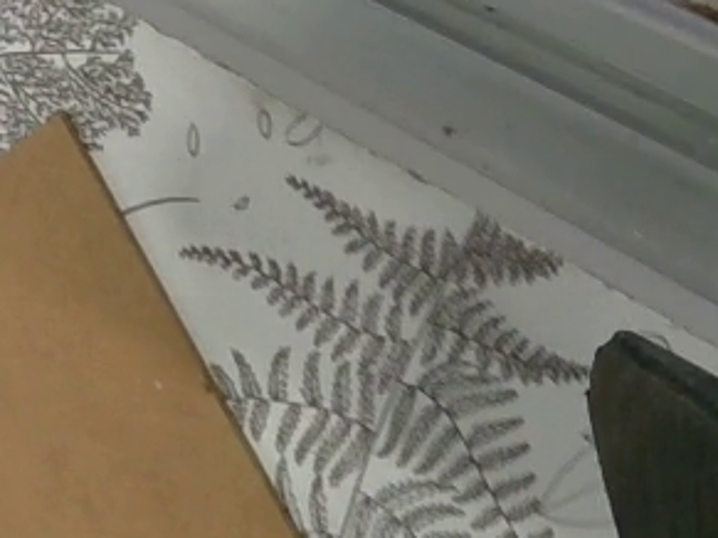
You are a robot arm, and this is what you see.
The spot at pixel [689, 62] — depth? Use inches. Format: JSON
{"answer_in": 7.0}
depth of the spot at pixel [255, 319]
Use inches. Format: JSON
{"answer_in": 7.9}
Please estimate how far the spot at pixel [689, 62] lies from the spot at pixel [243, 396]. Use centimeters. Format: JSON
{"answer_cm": 10.1}
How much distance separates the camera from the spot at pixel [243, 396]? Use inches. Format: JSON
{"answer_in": 8.2}
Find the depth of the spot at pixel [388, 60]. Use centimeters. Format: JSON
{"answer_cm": 19.6}
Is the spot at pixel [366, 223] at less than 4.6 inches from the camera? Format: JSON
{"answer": false}
